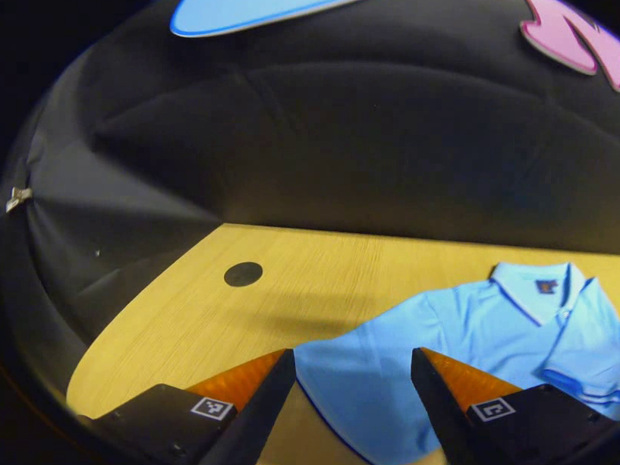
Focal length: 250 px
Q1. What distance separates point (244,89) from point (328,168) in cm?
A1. 14.9 cm

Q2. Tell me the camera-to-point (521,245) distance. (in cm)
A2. 27.5 cm

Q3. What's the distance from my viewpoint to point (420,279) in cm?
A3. 25.9 cm

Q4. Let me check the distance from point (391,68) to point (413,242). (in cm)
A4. 25.9 cm

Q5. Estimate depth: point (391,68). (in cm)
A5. 17.0 cm

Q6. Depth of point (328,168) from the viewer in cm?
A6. 28.2 cm

